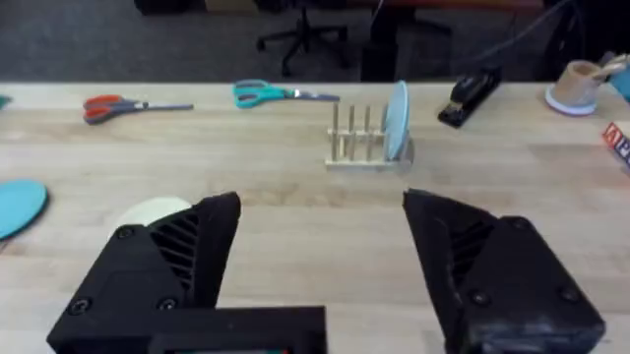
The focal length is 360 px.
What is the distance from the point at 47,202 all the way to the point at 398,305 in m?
0.511

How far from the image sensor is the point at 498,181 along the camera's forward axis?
1.694 ft

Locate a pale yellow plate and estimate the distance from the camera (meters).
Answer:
(152, 210), 0.504 meters

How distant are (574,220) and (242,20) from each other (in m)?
3.114

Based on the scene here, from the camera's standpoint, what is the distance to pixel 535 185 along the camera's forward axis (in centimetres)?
50.9

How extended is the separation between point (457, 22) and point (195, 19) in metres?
2.205

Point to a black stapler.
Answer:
(471,93)

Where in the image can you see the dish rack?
(362, 140)

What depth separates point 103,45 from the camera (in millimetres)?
2878

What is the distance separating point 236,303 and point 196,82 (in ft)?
7.423

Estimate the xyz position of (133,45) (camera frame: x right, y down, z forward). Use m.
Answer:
(-1.467, -0.999, 2.840)

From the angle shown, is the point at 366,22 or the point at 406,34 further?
the point at 366,22

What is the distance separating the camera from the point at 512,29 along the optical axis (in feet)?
8.892

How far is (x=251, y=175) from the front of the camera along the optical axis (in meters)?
0.545

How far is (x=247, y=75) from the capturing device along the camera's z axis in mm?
2441

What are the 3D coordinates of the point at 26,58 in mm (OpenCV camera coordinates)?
(-2265, -878, 2777)

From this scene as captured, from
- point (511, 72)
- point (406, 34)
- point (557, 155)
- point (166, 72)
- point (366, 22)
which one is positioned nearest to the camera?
point (557, 155)

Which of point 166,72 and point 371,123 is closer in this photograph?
point 371,123

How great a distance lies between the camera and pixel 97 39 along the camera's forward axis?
2.957 m

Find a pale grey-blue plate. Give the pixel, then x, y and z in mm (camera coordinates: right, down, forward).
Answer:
(398, 118), at (107, -73, 489)

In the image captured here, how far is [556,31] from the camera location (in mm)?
2321
